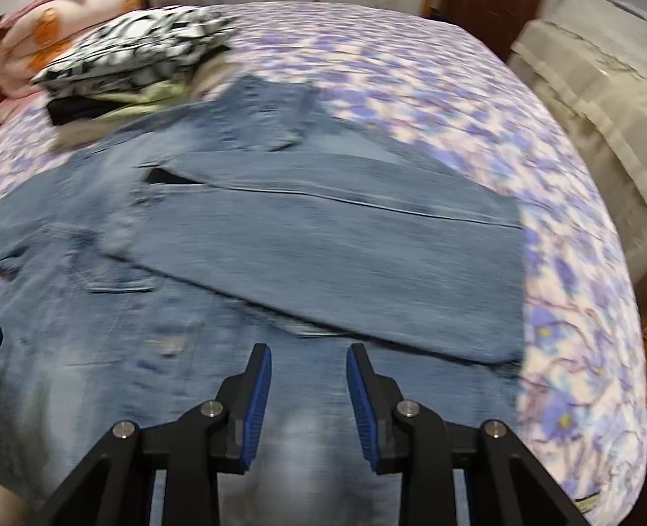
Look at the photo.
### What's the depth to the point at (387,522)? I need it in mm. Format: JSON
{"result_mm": 140}

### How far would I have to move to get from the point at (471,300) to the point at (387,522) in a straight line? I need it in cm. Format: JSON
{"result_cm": 18.8}

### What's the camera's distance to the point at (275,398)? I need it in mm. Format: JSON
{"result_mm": 182}

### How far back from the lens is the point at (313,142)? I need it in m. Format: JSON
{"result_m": 0.330}

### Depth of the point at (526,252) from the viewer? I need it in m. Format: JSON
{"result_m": 0.271}

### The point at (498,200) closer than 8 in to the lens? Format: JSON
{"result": false}

